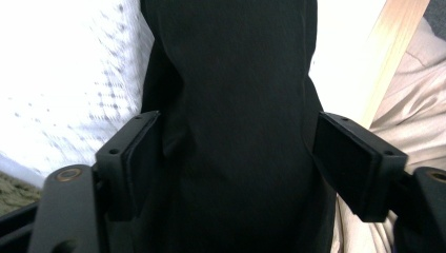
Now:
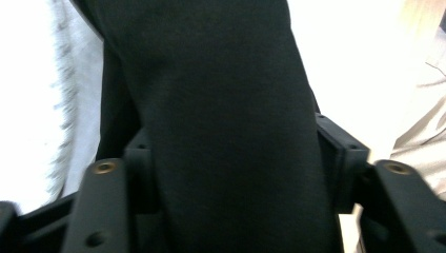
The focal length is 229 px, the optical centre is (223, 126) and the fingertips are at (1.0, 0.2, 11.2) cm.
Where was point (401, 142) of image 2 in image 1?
[380, 123]
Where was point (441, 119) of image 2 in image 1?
[414, 104]
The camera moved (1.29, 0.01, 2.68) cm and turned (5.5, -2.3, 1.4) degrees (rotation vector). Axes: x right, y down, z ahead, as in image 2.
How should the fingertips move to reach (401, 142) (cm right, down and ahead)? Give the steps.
Match in image 1: (380, 123)
Lens distortion: small
Without the rotation = (380, 123) rotated by (-5.5, 2.3, -1.4) degrees = (394, 141)
Parallax in x = 394 - 401 = -7 px, too small to triangulate
Depth by eye ≈ 22.2 cm
Right of the camera ≈ 17.5 cm
Down from the camera ≈ 1.6 cm
Offset = (right, down, depth) - fingertips = (17.5, 1.6, 22.2) - (1.0, 0.2, 11.2) = (16.5, 1.4, 11.0) cm
Would the fingertips close on that exact spot? no
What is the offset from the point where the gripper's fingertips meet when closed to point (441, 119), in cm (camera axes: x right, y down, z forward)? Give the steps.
Match in image 1: (414, 104)
Lens distortion: small
Without the rotation = (414, 104) rotated by (-5.5, 2.3, -1.4) degrees = (429, 121)
Parallax in x = 429 - 441 = -12 px
Pixels from centre = 429 - 223 = 206 px
Depth = (focal length × move right - pixels from centre × move ahead) / parallax = (229 × 1.29 - 206 × 2.68) / (-12) = (295.41 - 552.08) / (-12) = -256.67 / (-12) = 21.4 cm
Right of the camera ≈ 20.6 cm
Down from the camera ≈ -0.7 cm
Offset = (right, down, depth) - fingertips = (20.6, -0.7, 21.4) - (1.0, 0.2, 11.2) = (19.6, -0.9, 10.2) cm
Would the fingertips close on that exact spot? no
